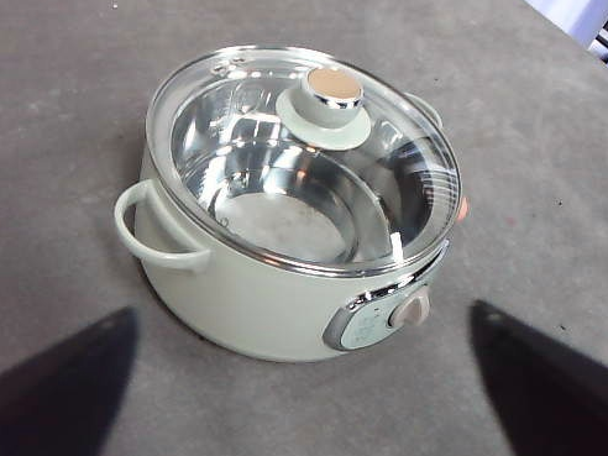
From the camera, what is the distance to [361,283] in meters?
0.35

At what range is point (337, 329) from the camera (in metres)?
0.38

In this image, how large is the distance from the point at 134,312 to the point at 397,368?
0.22m

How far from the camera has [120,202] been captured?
0.36m

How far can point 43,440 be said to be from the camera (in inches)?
3.69

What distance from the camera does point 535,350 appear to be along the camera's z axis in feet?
0.34

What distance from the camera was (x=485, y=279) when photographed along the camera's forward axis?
560 mm

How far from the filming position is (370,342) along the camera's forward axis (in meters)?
0.41

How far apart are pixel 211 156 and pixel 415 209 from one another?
0.18 metres

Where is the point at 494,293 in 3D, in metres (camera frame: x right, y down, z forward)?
(0.186, 0.064, 0.551)

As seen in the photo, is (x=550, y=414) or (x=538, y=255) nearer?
(x=550, y=414)

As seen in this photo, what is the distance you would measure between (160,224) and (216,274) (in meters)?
0.05

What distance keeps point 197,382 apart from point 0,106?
0.34 metres

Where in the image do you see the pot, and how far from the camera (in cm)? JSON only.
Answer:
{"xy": [292, 208], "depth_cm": 53.7}

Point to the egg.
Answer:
(462,210)

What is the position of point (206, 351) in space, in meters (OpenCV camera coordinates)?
(-0.075, 0.095, 0.437)

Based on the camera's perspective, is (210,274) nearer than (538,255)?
Yes

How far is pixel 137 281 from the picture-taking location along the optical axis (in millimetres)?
461

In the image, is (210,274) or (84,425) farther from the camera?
(210,274)
